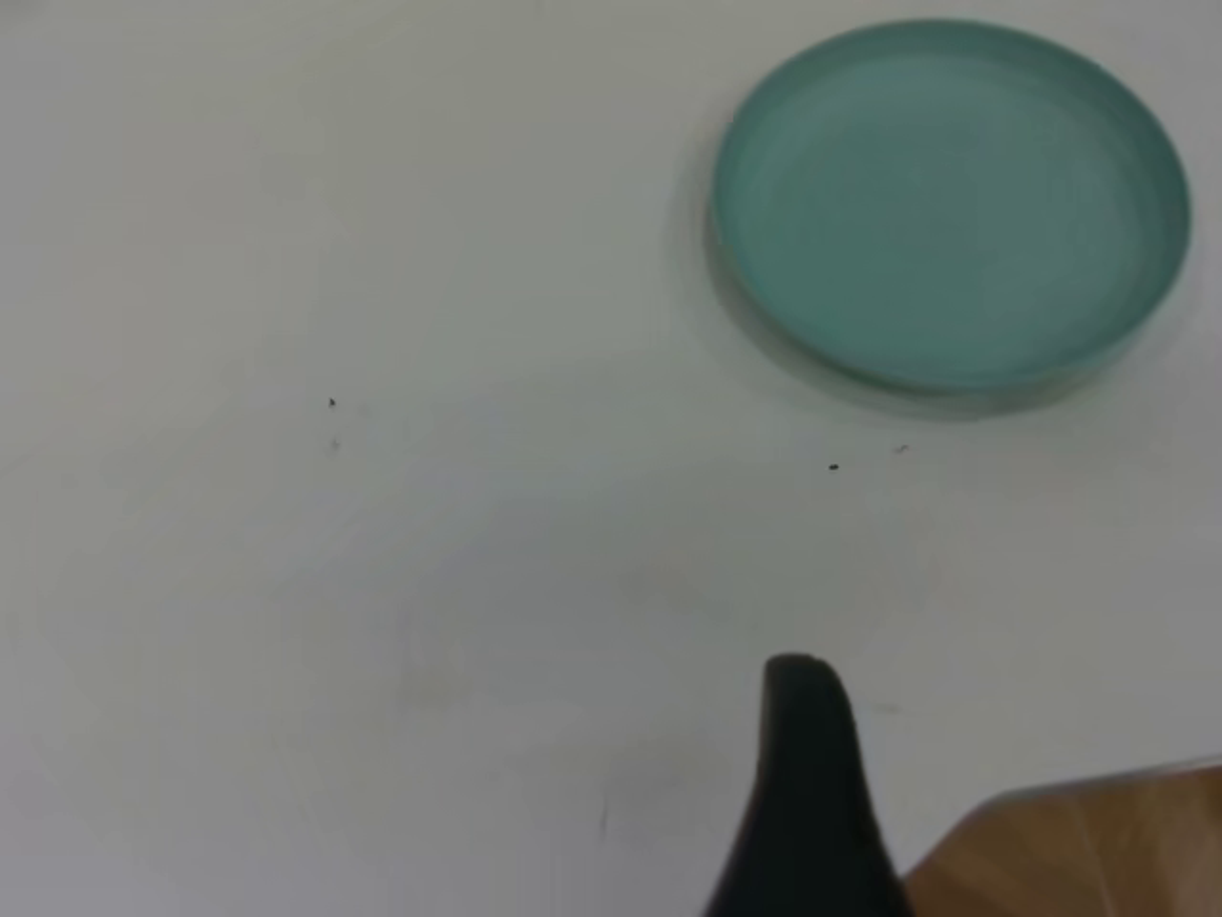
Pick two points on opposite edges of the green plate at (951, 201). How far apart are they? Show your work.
True size ≈ 20.1 cm
Edge pixels: (712, 172), (1180, 266)
Size in the image = √((1180 - 712)² + (266 - 172)²) = 477 px
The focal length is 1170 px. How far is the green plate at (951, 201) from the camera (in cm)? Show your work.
Distance from the camera = focal length × true size / size in the image = 1170 × 20.1 / 477 = 49.3 cm
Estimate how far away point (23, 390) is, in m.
0.508
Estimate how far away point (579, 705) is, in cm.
43.5
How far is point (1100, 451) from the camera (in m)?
0.467
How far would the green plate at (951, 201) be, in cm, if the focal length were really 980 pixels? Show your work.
Distance from the camera = focal length × true size / size in the image = 980 × 20.1 / 477 = 41.3 cm
